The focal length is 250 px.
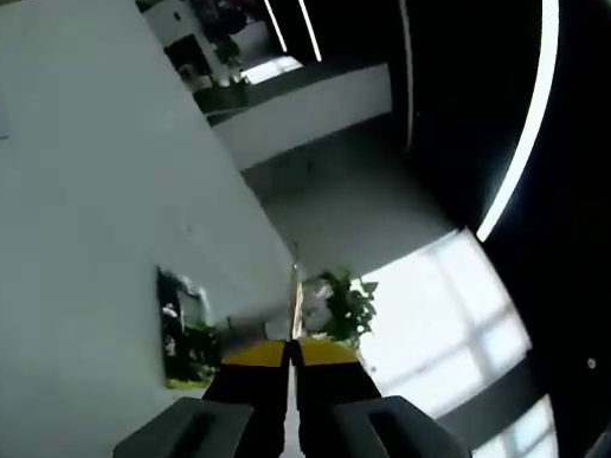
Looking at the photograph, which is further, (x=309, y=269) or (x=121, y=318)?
(x=309, y=269)

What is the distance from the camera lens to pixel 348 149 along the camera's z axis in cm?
358.0

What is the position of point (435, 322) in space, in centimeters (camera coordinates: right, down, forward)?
(132.7, 94.7, 218.8)

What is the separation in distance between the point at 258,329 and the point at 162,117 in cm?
45.7

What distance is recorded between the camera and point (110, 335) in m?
0.154

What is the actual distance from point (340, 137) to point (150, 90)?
363.7 centimetres

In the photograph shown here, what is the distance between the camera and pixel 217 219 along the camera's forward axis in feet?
1.835

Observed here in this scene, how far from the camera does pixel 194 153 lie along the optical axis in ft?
1.853

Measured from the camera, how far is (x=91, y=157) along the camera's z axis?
0.653ft

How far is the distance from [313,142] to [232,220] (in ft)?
11.246

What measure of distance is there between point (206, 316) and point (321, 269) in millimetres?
2488

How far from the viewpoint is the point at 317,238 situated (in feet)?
9.727

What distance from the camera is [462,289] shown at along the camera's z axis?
7.450 ft

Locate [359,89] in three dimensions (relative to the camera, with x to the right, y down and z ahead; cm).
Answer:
(65.1, -162.5, 257.4)

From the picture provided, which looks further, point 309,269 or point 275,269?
point 309,269

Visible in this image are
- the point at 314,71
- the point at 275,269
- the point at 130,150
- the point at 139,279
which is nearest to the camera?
the point at 139,279

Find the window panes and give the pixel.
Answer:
(464,331)

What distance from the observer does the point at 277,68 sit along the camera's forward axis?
4.617 m
